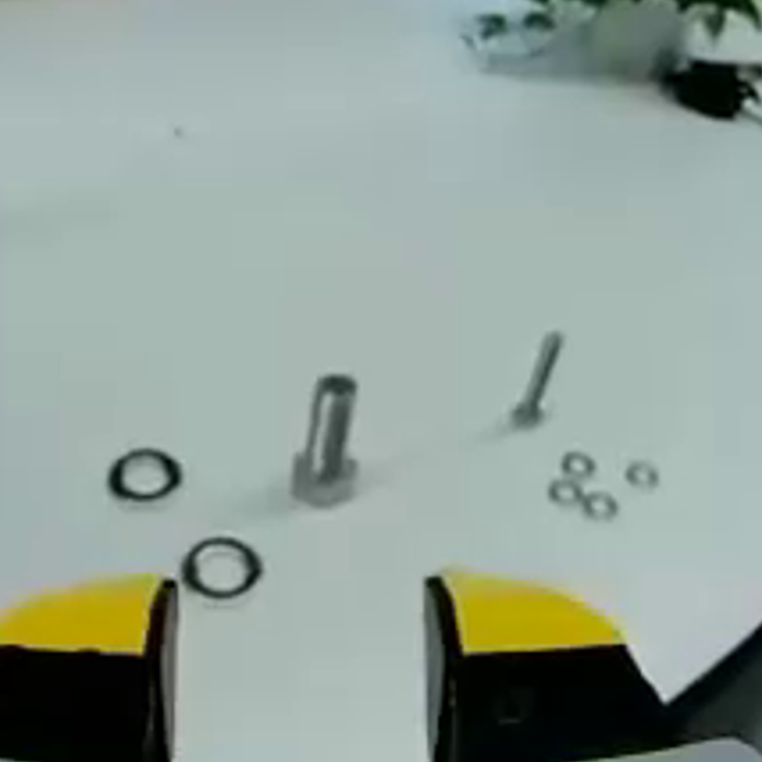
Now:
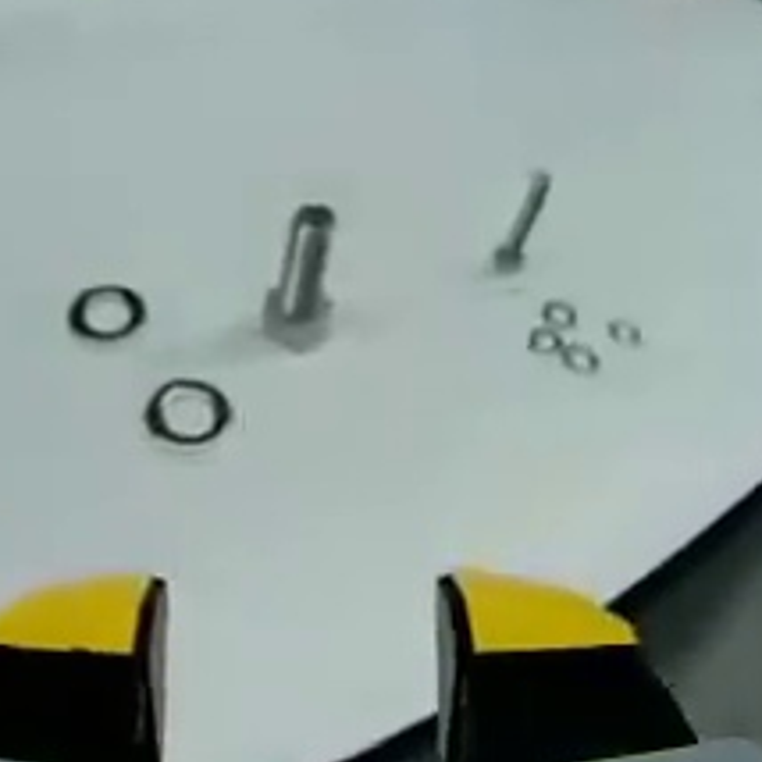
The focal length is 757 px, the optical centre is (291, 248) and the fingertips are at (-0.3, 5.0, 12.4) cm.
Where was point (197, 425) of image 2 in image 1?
[230, 581]
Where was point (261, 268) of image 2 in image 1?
[288, 434]
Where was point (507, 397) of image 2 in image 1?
[528, 545]
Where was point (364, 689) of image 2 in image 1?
out of view
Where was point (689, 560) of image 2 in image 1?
[724, 674]
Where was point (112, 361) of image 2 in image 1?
[149, 520]
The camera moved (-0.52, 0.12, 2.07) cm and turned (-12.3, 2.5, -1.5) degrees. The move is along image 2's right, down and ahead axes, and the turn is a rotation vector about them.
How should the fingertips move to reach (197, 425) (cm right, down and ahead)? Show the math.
Match in image 1: (230, 581)
Lens distortion: too large to triangulate
Depth by eye ≈ 31.1 cm
Right of the camera ≈ -3.9 cm
Down from the camera ≈ 7.5 cm
Offset = (right, down, depth) − fingertips = (-3.9, 7.5, 31.1) − (-0.3, 5.0, 12.4) = (-3.6, 2.5, 18.7) cm
Between the fingers? no
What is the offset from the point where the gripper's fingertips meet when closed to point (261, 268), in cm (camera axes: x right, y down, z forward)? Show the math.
Match in image 1: (288, 434)
Lens distortion: small
Corrected for the turn = (288, 434) rotated by (12.3, -2.5, 1.5) degrees = (253, 267)
Shift in x = 253 − 261 = -8 px, too small to triangulate
Depth by eye ≈ 37.9 cm
Right of the camera = (x − centre x) × depth ÷ focal length = (261 − 291) × 37.9 ÷ 757 = -1.5 cm
Down from the camera = (y − centre y) × depth ÷ focal length = (268 − 248) × 37.9 ÷ 757 = 1.0 cm
Offset = (right, down, depth) − fingertips = (-1.5, 1.0, 37.9) − (-0.3, 5.0, 12.4) = (-1.2, -4.0, 25.5) cm
Between the fingers? no
